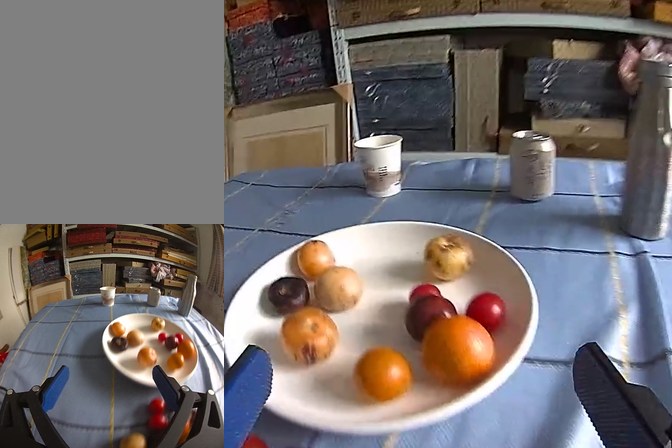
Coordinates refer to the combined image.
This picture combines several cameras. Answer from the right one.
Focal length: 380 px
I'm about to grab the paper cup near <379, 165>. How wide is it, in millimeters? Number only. 62
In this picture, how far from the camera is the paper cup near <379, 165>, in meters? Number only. 0.550
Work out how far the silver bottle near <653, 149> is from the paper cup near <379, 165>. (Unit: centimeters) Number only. 37.6
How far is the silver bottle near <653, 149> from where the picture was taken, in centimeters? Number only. 35.7
